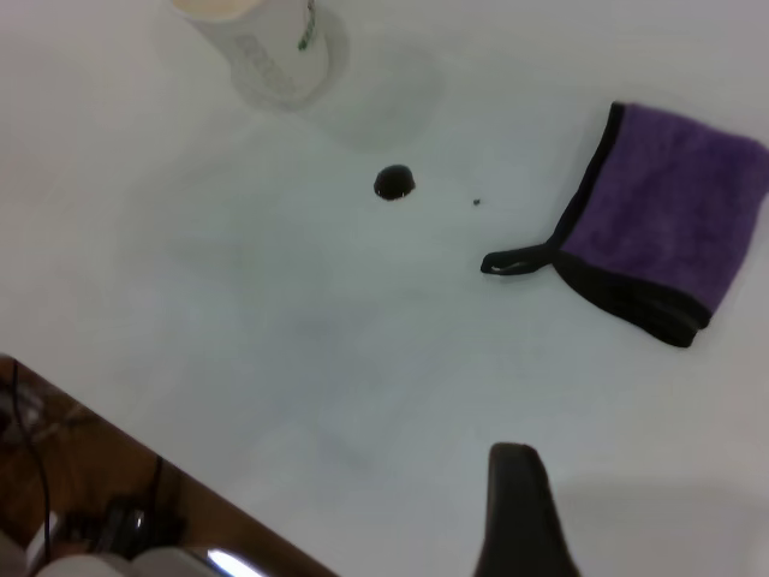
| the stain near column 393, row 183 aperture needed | 2.8 centimeters |
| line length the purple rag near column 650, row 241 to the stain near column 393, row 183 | 17.0 centimeters |
